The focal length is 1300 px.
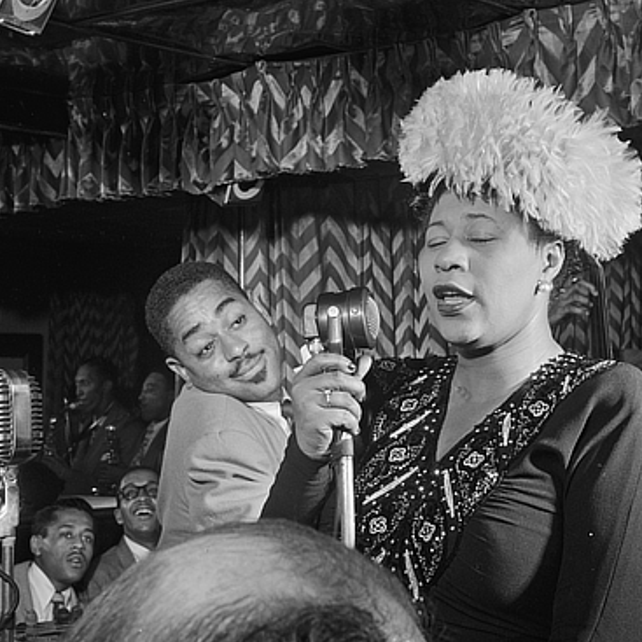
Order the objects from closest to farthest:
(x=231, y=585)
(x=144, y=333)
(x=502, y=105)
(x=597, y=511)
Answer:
(x=231, y=585) < (x=597, y=511) < (x=502, y=105) < (x=144, y=333)

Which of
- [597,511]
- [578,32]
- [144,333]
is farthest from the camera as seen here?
[144,333]

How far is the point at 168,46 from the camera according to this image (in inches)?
132

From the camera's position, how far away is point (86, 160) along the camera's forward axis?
374 centimetres

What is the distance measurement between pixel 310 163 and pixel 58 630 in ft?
4.52

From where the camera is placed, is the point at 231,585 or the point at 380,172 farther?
the point at 380,172

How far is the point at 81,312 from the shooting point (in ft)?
17.8

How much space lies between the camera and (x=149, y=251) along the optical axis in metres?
5.69

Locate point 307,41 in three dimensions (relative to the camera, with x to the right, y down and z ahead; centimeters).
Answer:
(-4, -71, 328)

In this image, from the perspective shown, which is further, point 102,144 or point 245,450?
point 102,144

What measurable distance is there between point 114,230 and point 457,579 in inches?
160

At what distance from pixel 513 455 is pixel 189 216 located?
8.82ft

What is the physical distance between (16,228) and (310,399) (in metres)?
4.19

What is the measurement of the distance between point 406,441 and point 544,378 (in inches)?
6.9

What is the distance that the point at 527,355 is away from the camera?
55.6 inches

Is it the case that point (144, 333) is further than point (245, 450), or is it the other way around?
point (144, 333)

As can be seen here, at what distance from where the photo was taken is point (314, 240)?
384 cm

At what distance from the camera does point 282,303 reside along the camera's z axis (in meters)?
3.79

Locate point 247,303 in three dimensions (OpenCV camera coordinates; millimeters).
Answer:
(-149, -35, 2631)

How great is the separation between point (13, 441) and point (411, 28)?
1665 millimetres

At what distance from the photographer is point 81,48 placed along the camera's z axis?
345 cm

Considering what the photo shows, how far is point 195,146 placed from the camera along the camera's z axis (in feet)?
11.8

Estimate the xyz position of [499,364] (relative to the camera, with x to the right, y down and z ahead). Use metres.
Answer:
(0.20, 0.05, 1.42)
